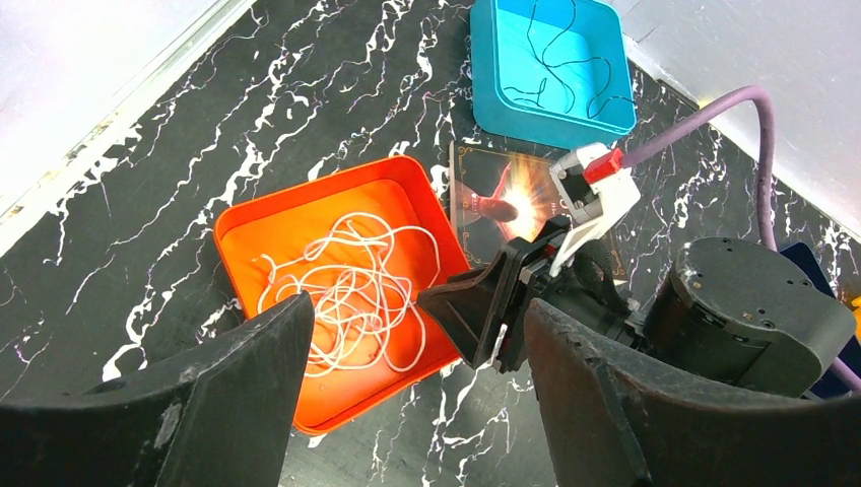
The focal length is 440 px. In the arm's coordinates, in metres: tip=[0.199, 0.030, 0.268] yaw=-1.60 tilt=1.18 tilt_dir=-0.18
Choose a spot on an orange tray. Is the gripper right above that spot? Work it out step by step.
Orange tray: at (270, 225)
Spot straight below the gripper: (316, 344)
Error right in the picture ≈ -0.047 m
Error up in the picture ≈ 0.103 m
Picture right, in the arm's axes = (cos(yaw), sin(yaw)) = (cos(-1.60), sin(-1.60)) = (-0.029, -1.000)
Picture up, in the arm's axes = (-sin(yaw), cos(yaw)) = (1.000, -0.029)
Move = error right × picture right + error up × picture up = -0.047 × (-0.029, -1.000) + 0.103 × (1.000, -0.029) = (0.104, 0.044) m
Target = tip + move = (0.199, 0.030) + (0.104, 0.044) = (0.303, 0.074) m
Distance to move = √(0.104² + 0.044²) = 0.113 m
Lined up (within 0.02 m)? 0.113 ≥ 0.02, so no
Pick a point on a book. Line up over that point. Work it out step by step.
Book: at (504, 193)
Spot straight below the gripper: (316, 344)
Error right in the picture ≈ 0.188 m
Error up in the picture ≈ 0.165 m
Picture right, in the arm's axes = (cos(yaw), sin(yaw)) = (cos(-1.60), sin(-1.60)) = (-0.029, -1.000)
Picture up, in the arm's axes = (-sin(yaw), cos(yaw)) = (1.000, -0.029)
Move = error right × picture right + error up × picture up = 0.188 × (-0.029, -1.000) + 0.165 × (1.000, -0.029) = (0.160, -0.193) m
Target = tip + move = (0.199, 0.030) + (0.160, -0.193) = (0.359, -0.163) m
Distance to move = √(0.160² + (-0.193)²) = 0.251 m
Lined up to begin with (within 0.02 m)? 0.251 ≥ 0.02, so no
